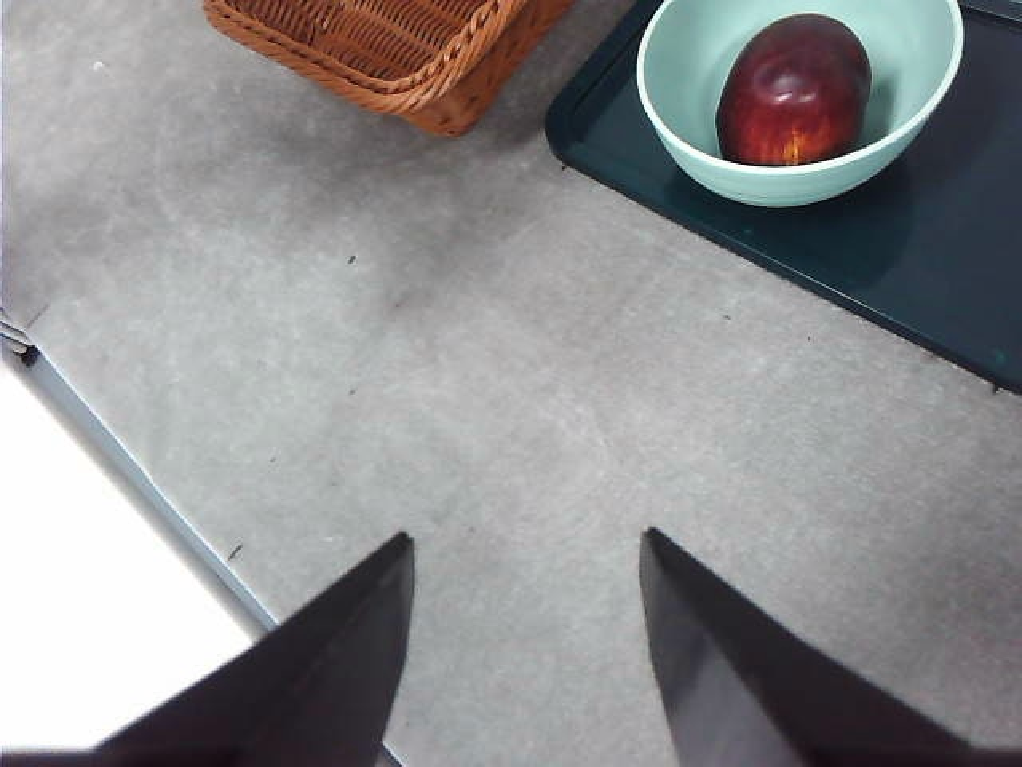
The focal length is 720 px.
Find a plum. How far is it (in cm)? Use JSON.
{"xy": [794, 90], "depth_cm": 27.4}
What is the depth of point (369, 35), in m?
0.43
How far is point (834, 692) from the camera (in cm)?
7.4
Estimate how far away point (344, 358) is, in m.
0.36
